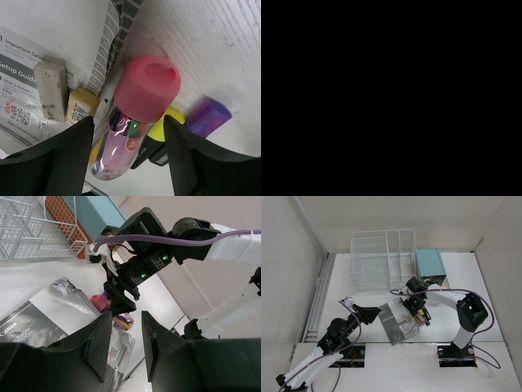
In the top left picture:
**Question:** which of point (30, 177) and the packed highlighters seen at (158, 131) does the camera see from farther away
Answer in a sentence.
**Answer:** My answer is the packed highlighters seen at (158, 131).

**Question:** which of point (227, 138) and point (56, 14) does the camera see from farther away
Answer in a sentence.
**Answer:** My answer is point (227, 138).

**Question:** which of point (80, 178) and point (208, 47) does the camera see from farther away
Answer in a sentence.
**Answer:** My answer is point (208, 47).

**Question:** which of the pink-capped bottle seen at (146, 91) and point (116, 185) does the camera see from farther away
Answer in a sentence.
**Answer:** My answer is point (116, 185).

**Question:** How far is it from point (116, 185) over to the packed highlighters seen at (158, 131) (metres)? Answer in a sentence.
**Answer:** That's roughly 0.165 metres.

